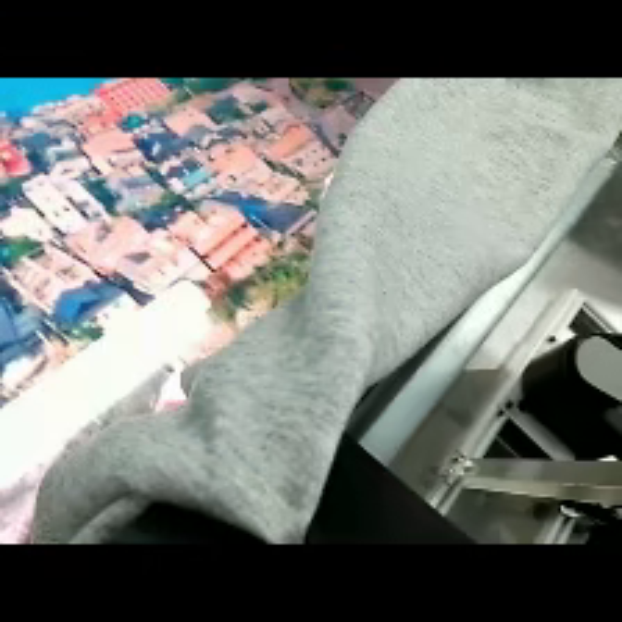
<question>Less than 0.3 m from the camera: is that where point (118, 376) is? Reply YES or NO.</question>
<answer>NO</answer>
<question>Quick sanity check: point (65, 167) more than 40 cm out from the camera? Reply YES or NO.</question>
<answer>YES</answer>
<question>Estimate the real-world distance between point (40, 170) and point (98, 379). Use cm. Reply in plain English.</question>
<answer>The direct distance between point (40, 170) and point (98, 379) works out to 24.4 cm.</answer>
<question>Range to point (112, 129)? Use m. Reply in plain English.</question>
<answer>From the viewpoint of this photo, point (112, 129) is 0.765 m away.</answer>
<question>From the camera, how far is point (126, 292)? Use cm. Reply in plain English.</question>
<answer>From the viewpoint of this photo, point (126, 292) is 68.2 cm away.</answer>
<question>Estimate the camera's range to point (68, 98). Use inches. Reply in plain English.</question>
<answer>The range from the camera to point (68, 98) is 30.0 in.</answer>
